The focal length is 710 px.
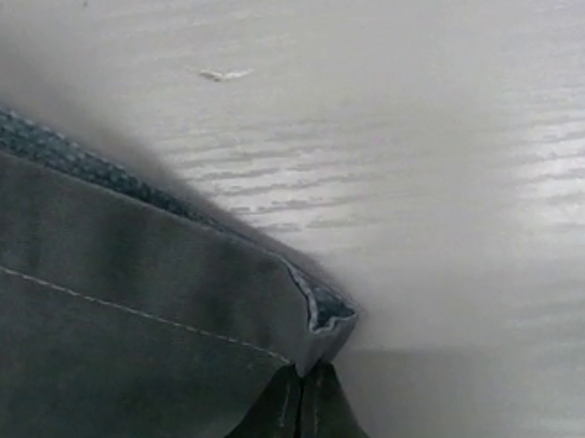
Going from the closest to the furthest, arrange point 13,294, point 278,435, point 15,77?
point 278,435 → point 13,294 → point 15,77

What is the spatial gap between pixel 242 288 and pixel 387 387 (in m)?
0.037

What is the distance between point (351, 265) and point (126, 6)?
0.071 meters

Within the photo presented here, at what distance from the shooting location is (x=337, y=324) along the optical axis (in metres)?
0.143

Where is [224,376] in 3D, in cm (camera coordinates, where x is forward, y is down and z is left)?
(14.1, 3.2, 1.4)

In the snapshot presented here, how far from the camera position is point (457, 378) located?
0.144 m

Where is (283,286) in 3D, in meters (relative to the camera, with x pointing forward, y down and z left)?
(0.142, 0.014, 0.002)

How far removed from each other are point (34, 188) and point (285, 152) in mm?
50

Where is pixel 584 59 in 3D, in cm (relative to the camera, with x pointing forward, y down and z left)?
(13.9, -3.1, -5.7)

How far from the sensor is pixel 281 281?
0.142 m

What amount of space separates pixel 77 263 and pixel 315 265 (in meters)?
0.047

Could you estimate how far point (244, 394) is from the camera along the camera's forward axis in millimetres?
141

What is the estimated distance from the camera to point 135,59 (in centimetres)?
15.3

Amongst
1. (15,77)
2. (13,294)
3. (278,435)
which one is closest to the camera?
(278,435)

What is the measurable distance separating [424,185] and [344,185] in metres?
0.016

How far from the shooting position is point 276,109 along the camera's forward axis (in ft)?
0.488

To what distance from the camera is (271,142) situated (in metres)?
0.149

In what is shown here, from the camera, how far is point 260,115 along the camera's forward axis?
0.149 metres

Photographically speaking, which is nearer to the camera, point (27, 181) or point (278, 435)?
point (278, 435)

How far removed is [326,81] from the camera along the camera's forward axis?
0.147 m

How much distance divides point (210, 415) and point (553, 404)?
7.1 centimetres
